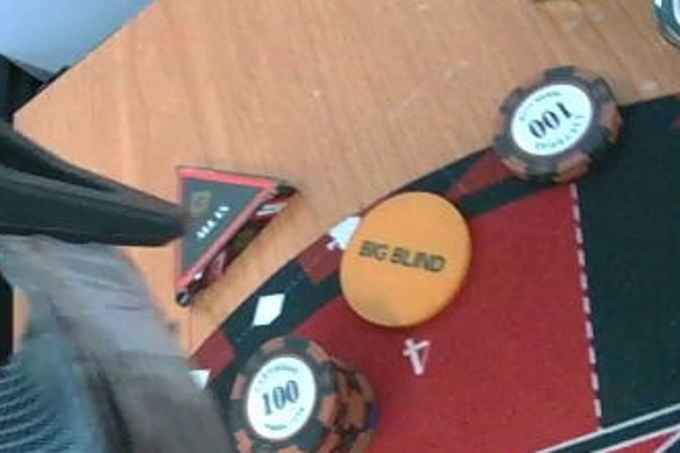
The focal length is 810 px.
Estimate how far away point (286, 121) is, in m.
0.35
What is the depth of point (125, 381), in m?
0.10
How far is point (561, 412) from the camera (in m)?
0.23
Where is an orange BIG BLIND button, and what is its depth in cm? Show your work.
Position in the image: (408, 255)
Edge pixels: (375, 323), (437, 197)
Size in pixels = √((437 - 375)² + (323 - 197)²) = 140 px
True size ≈ 4.8 cm
Distance from the camera = focal length · true size / size in pixels = 810 · 4.8 / 140 = 27.8 cm
